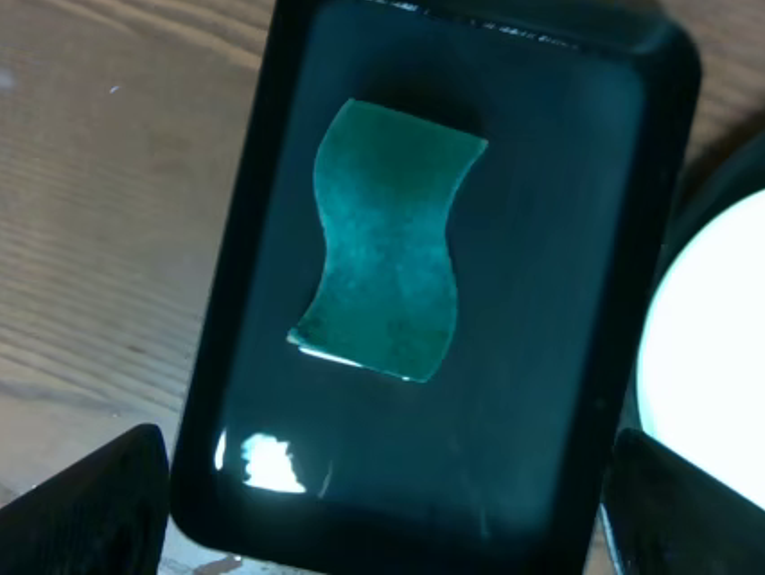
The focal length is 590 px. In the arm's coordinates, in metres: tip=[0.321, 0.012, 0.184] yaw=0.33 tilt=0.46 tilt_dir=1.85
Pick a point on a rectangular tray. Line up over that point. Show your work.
Rectangular tray: pixel (449, 466)
Where the gripper would land: (376, 330)
Gap right in the image ≈ 0.037 m
Gap up in the image ≈ -0.071 m
Image right, in the arm's axes = (cos(yaw), sin(yaw)) = (cos(0.33), sin(0.33)) = (0.946, 0.324)
Image up, in the arm's axes = (-sin(yaw), cos(yaw)) = (-0.324, 0.946)
Move = gap right · image right + gap up · image up = 0.037 · (0.946, 0.324) + (-0.071) · (-0.324, 0.946) = (0.058, -0.055) m
Target = tip + move = (0.321, 0.012) + (0.058, -0.055) = (0.379, -0.043) m
Length of the move = √(0.058² + (-0.055)²) = 0.080 m
Already lined up (within 0.02 m)? 0.080 ≥ 0.02, so no
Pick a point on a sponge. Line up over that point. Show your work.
Sponge: pixel (394, 160)
Where the gripper would land: (376, 330)
Gap right in the image ≈ 0.007 m
Gap up in the image ≈ 0.075 m
Image right, in the arm's axes = (cos(yaw), sin(yaw)) = (cos(0.33), sin(0.33)) = (0.946, 0.324)
Image up, in the arm's axes = (-sin(yaw), cos(yaw)) = (-0.324, 0.946)
Move = gap right · image right + gap up · image up = 0.007 · (0.946, 0.324) + 0.075 · (-0.324, 0.946) = (-0.018, 0.073) m
Target = tip + move = (0.321, 0.012) + (-0.018, 0.073) = (0.303, 0.085) m
Length of the move = √((-0.018)² + 0.073²) = 0.075 m
Already lined up (within 0.02 m)? 0.075 ≥ 0.02, so no
